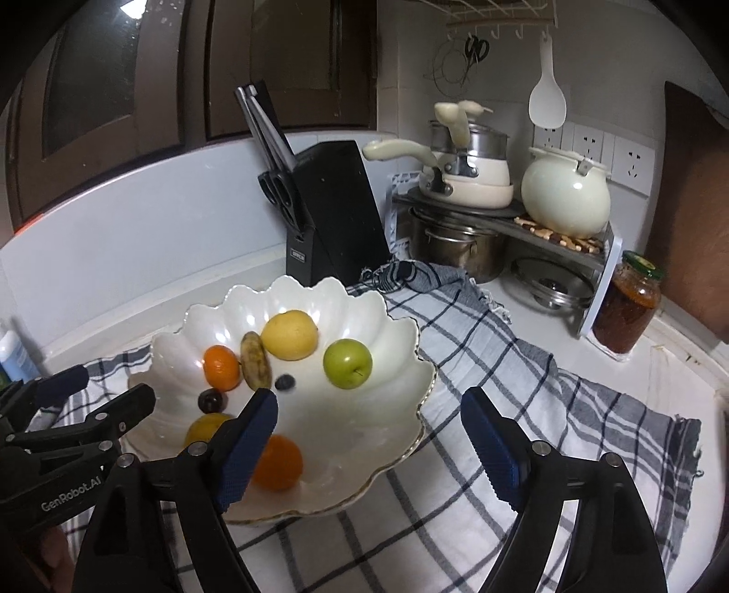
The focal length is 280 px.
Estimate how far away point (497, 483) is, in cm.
7.2
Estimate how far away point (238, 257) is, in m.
0.426
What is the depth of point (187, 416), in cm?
22.7
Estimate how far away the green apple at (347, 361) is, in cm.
27.4
